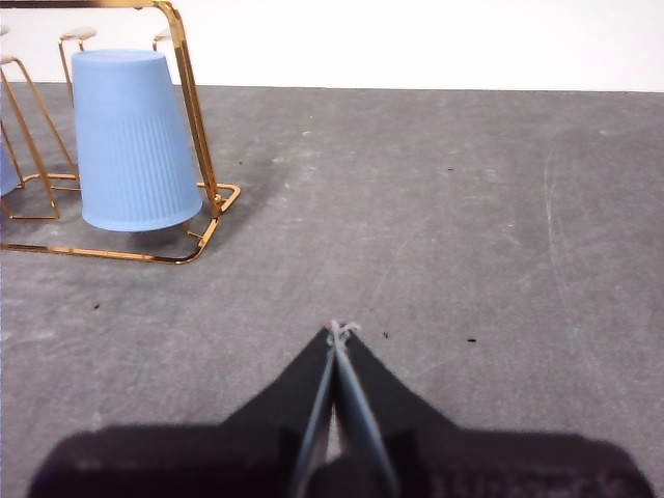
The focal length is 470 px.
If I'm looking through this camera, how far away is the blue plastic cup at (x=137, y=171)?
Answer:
30.4 centimetres
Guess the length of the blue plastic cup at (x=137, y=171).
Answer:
11.3 centimetres
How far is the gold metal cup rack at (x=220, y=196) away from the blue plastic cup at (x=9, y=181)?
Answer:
16.4 centimetres
